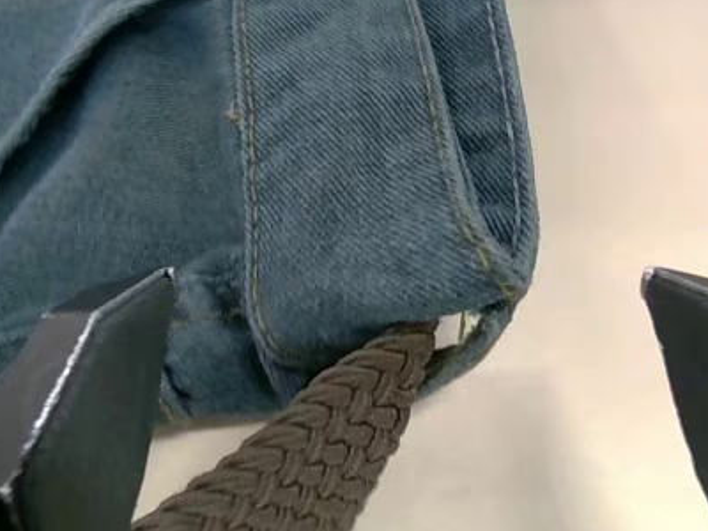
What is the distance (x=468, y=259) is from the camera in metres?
0.11

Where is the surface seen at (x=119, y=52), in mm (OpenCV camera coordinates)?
(-58, -53, 170)

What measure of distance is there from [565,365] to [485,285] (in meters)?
0.04

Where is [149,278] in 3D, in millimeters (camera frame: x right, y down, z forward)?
(-27, 2, 93)

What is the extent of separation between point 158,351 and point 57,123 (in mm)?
92

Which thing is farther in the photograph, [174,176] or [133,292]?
[174,176]

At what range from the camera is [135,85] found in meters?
0.16

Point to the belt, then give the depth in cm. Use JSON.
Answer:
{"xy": [271, 507], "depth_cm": 10.0}

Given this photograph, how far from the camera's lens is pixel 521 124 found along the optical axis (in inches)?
5.13

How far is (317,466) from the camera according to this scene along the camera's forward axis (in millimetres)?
102

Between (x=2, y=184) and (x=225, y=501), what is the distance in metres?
0.10

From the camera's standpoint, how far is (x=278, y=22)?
0.523 ft

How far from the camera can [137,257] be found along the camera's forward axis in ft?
0.46

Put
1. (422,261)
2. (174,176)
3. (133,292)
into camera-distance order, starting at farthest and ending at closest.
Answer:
1. (174,176)
2. (422,261)
3. (133,292)

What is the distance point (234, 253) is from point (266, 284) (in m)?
0.02

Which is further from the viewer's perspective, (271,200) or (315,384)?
(271,200)

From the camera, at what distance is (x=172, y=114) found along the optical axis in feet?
0.52

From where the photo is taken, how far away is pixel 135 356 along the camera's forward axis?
83 mm
